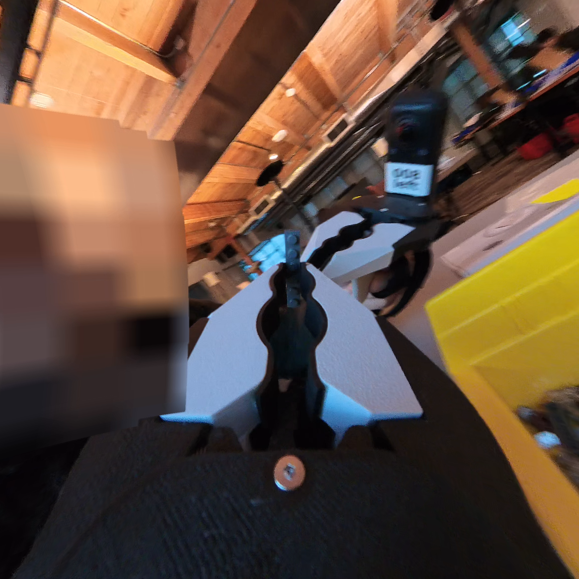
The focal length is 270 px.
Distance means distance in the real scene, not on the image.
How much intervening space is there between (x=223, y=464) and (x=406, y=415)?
4.3 centimetres

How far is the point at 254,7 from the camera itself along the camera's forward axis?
2.395m

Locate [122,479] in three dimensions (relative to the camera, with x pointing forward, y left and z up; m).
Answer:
(0.054, 0.033, -0.038)

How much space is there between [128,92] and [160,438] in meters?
3.900

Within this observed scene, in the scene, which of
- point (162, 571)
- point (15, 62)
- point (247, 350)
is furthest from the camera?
point (15, 62)

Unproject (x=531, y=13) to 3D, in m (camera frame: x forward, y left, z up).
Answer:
(4.705, -4.397, 5.008)

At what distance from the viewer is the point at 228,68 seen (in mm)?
2677

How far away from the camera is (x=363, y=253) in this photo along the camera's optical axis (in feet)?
0.572

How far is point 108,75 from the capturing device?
8.527 feet

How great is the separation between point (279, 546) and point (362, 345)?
53 millimetres

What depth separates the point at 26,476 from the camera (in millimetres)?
263

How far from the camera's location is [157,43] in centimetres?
262.4

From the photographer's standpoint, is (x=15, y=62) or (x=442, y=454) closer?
(x=442, y=454)

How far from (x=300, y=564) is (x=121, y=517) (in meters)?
0.030

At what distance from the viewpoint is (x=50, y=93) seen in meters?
2.417

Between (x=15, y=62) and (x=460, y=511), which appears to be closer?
(x=460, y=511)

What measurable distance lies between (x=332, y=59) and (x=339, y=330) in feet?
20.840

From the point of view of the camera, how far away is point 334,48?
15.037 feet

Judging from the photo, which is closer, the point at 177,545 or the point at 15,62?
the point at 177,545

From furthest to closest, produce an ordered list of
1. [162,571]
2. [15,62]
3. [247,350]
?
[15,62] > [247,350] > [162,571]

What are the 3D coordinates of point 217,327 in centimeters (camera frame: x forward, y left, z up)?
(9.1, 2.5, -1.3)

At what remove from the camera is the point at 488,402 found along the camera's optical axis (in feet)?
0.503

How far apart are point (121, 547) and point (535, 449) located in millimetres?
162
